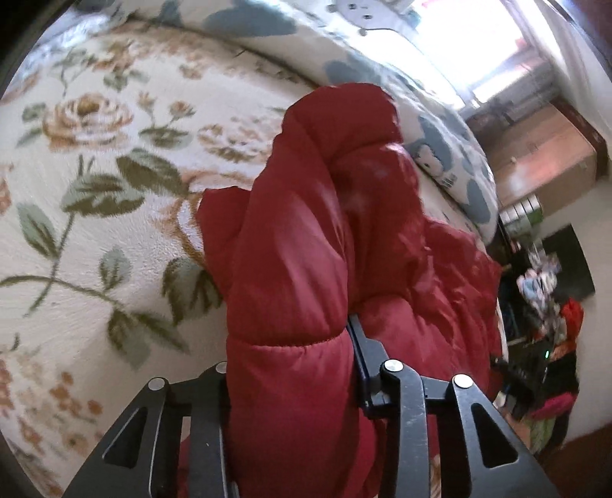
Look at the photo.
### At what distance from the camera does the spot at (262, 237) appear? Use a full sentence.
The spot at (262, 237) lies at roughly 84 millimetres from the camera.

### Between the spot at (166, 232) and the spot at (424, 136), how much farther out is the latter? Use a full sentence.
Seen from the camera, the spot at (424, 136) lies further off than the spot at (166, 232) by about 372 millimetres.

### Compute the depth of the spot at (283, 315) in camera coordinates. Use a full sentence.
From the viewpoint of this photo, the spot at (283, 315) is 75 millimetres away.

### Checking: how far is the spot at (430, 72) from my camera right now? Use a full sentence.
Relative to the camera, the spot at (430, 72) sits at a depth of 839 millimetres.

